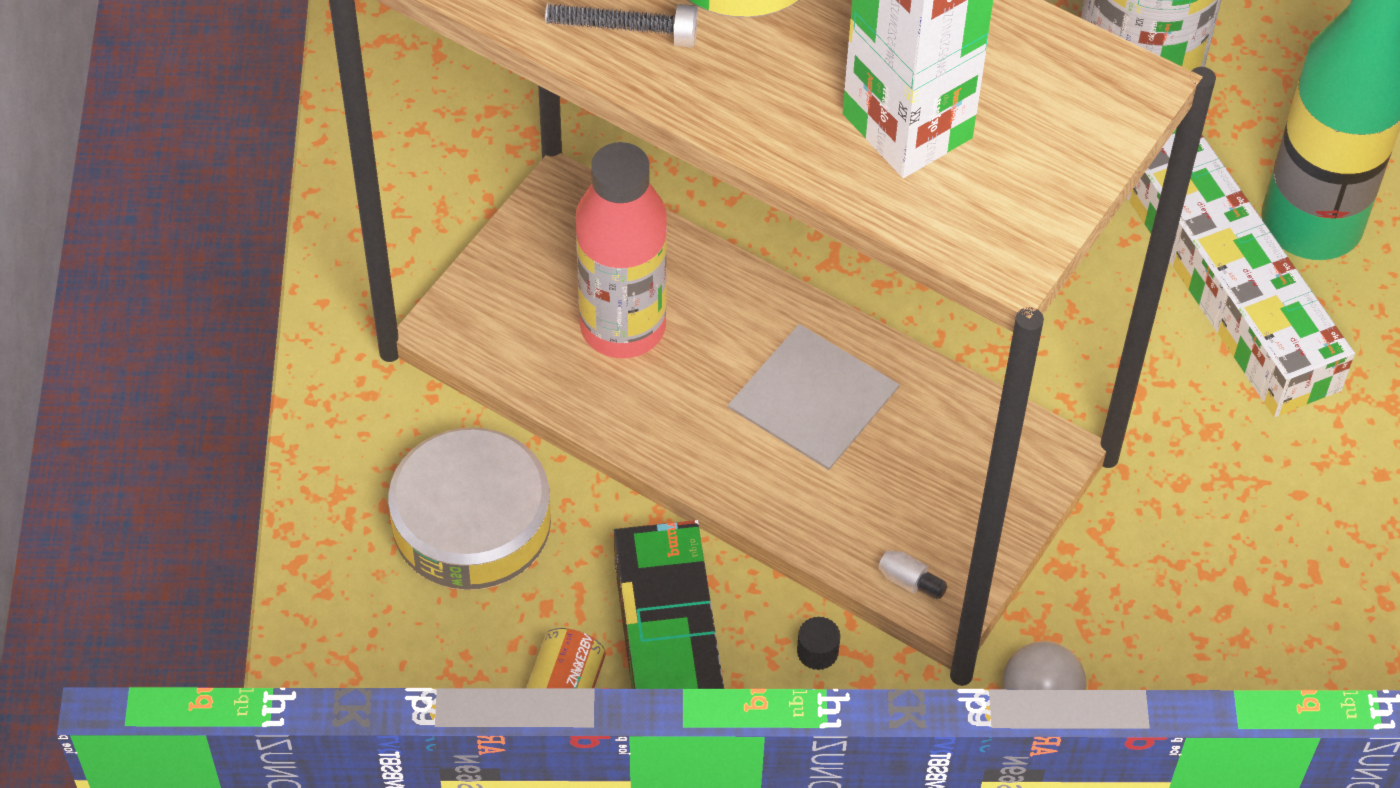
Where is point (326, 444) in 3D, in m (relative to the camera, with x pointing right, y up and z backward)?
(-0.204, -0.028, -1.562)

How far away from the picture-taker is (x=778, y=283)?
160.7 centimetres

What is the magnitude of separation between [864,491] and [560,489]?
0.165 meters

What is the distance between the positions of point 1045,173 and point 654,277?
32.1cm

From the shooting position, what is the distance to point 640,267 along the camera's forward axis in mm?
1510

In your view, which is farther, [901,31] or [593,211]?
[593,211]

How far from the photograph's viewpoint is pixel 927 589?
4.876ft

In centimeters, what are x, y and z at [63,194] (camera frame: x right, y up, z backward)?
(-56.1, 17.6, -251.4)

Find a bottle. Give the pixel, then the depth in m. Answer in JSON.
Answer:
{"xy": [621, 255], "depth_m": 1.497}

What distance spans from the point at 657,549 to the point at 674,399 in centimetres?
11.1

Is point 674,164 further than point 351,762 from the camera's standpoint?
Yes

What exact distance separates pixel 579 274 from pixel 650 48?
0.860 feet

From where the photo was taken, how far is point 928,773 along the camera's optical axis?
43.33 inches

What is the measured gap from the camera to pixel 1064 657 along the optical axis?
57.07 inches

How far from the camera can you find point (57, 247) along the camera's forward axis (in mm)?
2490

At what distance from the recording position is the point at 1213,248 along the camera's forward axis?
159.5 cm

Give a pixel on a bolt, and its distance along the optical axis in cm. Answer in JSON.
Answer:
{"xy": [630, 20], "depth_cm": 129.1}

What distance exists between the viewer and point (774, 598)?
151.3 cm
